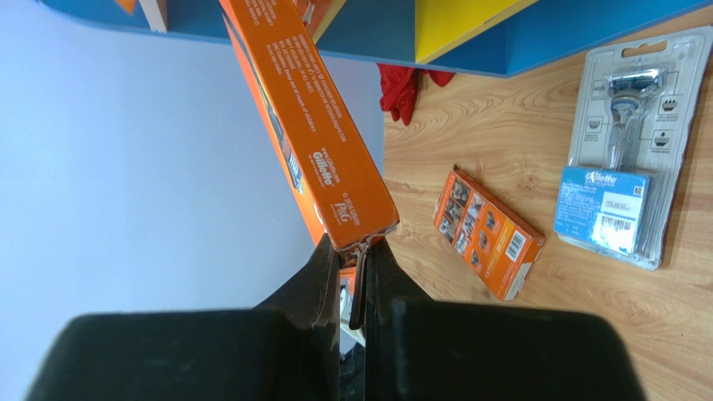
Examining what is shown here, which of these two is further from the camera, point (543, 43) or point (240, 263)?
point (240, 263)

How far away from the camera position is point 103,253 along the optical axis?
0.689 metres

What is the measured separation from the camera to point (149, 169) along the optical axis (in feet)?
2.304

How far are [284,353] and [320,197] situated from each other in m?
0.078

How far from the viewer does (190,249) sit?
0.745 metres

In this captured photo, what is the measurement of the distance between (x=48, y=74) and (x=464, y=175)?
0.733 metres

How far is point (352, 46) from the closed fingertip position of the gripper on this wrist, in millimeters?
285

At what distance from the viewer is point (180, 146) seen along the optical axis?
71.7 cm

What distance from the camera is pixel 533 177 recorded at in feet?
1.407

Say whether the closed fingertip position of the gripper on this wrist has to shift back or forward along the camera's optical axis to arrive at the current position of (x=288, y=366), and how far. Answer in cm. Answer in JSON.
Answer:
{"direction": "back", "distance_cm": 11.0}

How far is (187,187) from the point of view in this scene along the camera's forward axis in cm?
73.0

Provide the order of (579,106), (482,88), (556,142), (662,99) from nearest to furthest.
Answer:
1. (662,99)
2. (579,106)
3. (556,142)
4. (482,88)

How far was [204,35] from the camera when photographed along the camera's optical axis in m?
0.326

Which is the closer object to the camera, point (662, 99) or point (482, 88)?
point (662, 99)

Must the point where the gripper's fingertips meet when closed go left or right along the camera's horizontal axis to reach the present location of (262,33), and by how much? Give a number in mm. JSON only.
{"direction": "left", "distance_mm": 32}

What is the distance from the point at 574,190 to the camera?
1.163 feet

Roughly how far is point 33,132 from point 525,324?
843 millimetres

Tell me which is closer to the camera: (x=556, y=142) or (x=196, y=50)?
(x=556, y=142)

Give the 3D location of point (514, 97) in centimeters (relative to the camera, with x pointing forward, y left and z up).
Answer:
(45.3, -20.6, 12.9)

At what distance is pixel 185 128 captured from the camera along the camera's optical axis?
717 mm

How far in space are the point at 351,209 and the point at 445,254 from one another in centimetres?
51.7

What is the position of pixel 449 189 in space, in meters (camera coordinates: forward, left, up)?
(0.545, -0.147, 0.015)

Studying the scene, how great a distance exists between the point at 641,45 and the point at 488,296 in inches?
13.26

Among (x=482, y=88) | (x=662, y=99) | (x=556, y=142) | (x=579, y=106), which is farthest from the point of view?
(x=482, y=88)

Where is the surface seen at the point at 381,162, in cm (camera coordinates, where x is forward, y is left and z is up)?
(82.7, -6.7, 8.3)

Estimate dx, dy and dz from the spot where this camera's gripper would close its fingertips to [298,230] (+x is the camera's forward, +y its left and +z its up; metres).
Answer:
(0.671, 0.121, -0.055)

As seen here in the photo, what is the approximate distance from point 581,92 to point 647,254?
0.556 ft
